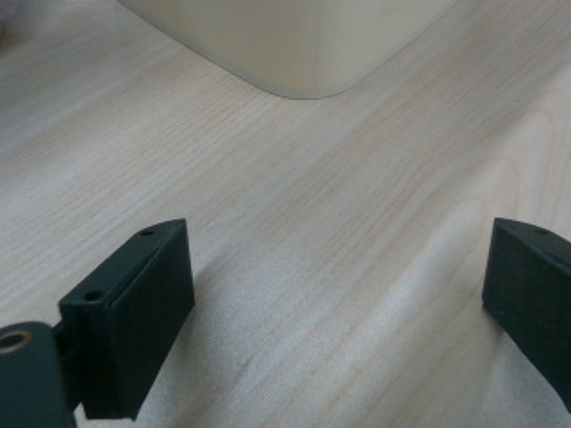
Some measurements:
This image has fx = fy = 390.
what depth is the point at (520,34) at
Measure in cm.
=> It's roughly 16.4 cm from the lens.
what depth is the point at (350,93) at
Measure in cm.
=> It's roughly 14.7 cm from the lens.
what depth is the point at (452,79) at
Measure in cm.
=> It's roughly 15.0 cm from the lens.
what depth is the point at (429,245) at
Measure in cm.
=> It's roughly 11.2 cm from the lens.
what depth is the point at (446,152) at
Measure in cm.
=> It's roughly 13.0 cm from the lens.
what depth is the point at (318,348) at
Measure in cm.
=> It's roughly 9.8 cm from the lens.
